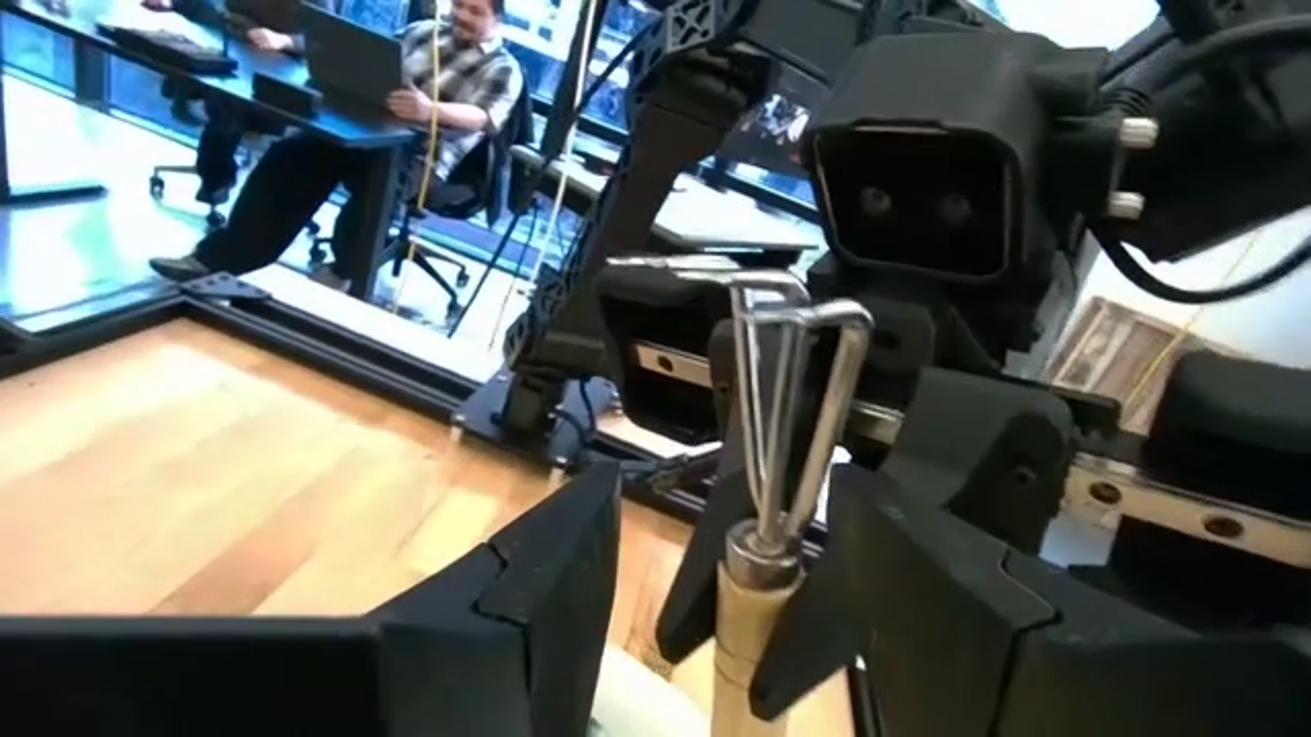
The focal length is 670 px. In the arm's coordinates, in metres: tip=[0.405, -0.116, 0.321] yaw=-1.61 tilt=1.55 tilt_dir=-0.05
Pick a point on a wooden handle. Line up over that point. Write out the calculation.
Wooden handle: at (756, 602)
Going straight down, the gripper lands: below the picture
Offset right in the picture ~ 0.017 m
Offset up in the picture ~ 0.004 m
Picture right, in the arm's axes = (cos(yaw), sin(yaw)) = (cos(-1.61), sin(-1.61)) = (-0.039, -0.999)
Picture up, in the arm's axes = (-sin(yaw), cos(yaw)) = (0.999, -0.039)
Move = offset right * picture right + offset up * picture up = 0.017 * (-0.039, -0.999) + 0.004 * (0.999, -0.039) = (0.003, -0.017) m
New position = tip + move = (0.405, -0.116) + (0.003, -0.017) = (0.408, -0.133) m
Length of the move = sqrt(0.003**2 + (-0.017)**2) = 0.017 m
Lined up before moving (within 0.02 m)? 0.017 < 0.02, so yes
